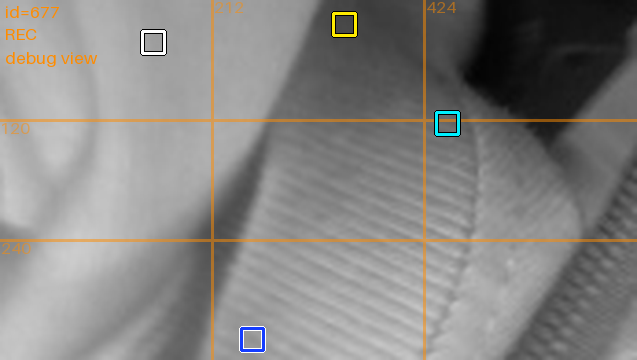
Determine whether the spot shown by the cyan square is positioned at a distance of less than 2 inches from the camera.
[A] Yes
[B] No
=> B
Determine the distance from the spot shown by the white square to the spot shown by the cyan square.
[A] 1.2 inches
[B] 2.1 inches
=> A
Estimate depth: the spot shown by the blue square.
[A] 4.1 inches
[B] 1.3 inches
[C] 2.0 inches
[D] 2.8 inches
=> D
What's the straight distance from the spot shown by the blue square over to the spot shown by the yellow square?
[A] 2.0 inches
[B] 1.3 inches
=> B
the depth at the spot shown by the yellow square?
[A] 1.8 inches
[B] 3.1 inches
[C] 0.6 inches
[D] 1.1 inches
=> B
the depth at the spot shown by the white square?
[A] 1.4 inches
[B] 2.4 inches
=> B
